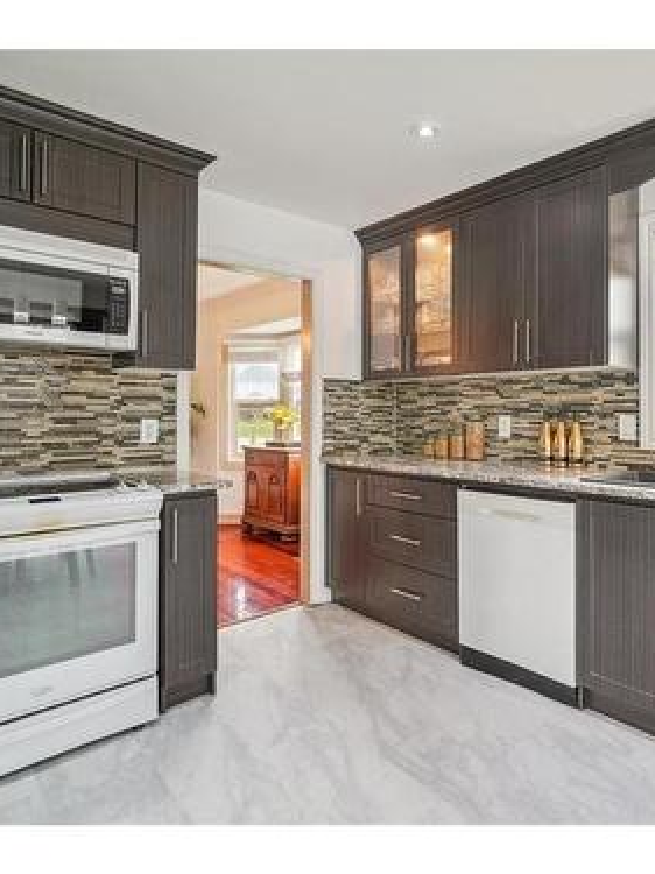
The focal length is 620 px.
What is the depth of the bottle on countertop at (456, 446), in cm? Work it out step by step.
Opposite edges: (456, 427), (456, 460)
Physical span ≈ 20.1 cm
Apparent span = 460 - 427 = 33 px
Depth = focal length · physical span / apparent span = 620 · 20.1 / 33 = 377.6 cm
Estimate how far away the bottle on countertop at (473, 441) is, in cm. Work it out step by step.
Opposite edges: (474, 421), (474, 461)
Physical span ≈ 23.6 cm
Apparent span = 461 - 421 = 40 px
Depth = focal length · physical span / apparent span = 620 · 23.6 / 40 = 365.8 cm
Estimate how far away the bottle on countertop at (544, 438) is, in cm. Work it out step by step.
Opposite edges: (545, 420), (545, 461)
Physical span ≈ 21.7 cm
Apparent span = 461 - 420 = 41 px
Depth = focal length · physical span / apparent span = 620 · 21.7 / 41 = 328.1 cm
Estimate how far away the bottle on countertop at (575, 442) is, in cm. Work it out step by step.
Opposite edges: (576, 420), (576, 463)
Physical span ≈ 22.1 cm
Apparent span = 463 - 420 = 43 px
Depth = focal length · physical span / apparent span = 620 · 22.1 / 43 = 318.7 cm
